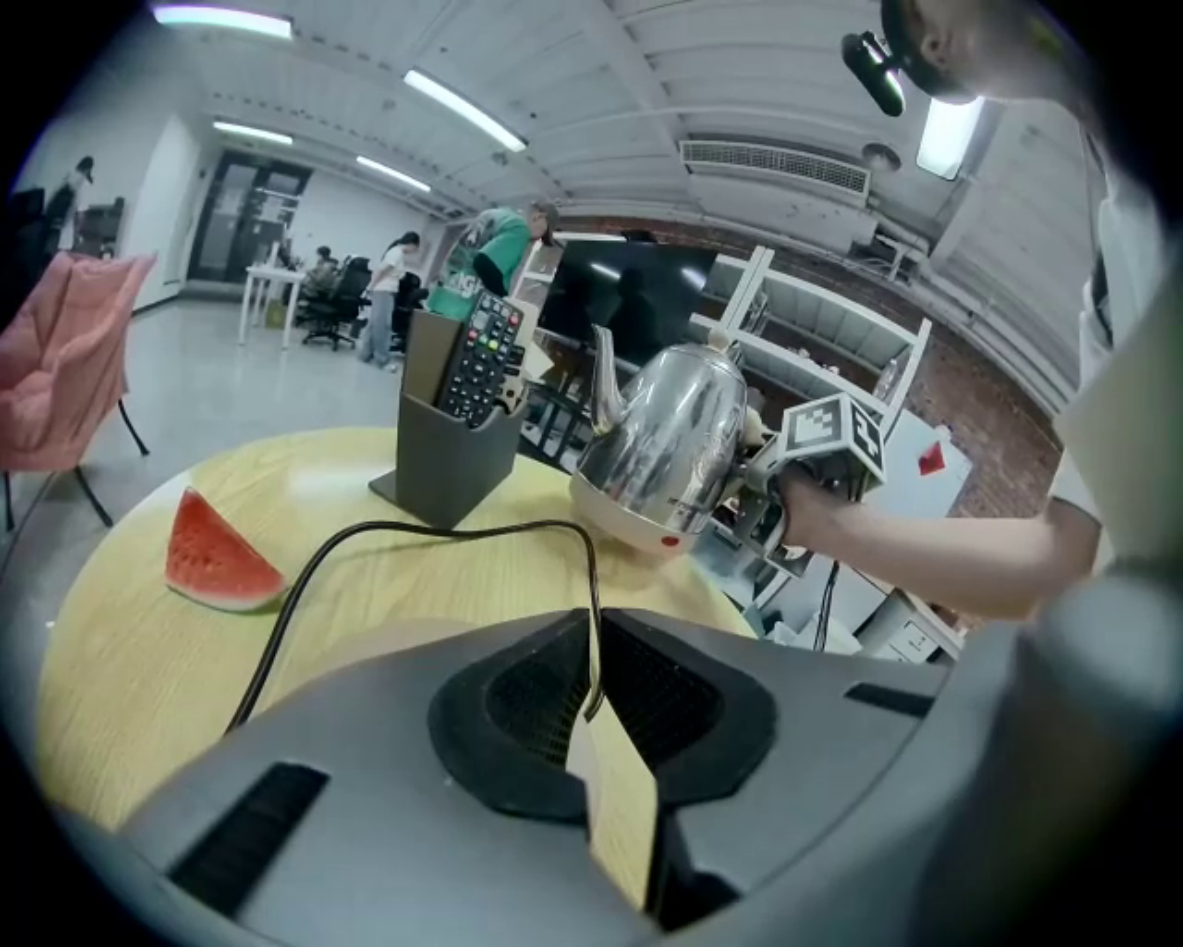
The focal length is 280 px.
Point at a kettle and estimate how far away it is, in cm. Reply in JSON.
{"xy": [658, 461], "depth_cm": 23.8}
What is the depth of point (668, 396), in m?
0.247
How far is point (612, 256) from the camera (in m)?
1.530
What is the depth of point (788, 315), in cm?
156.0
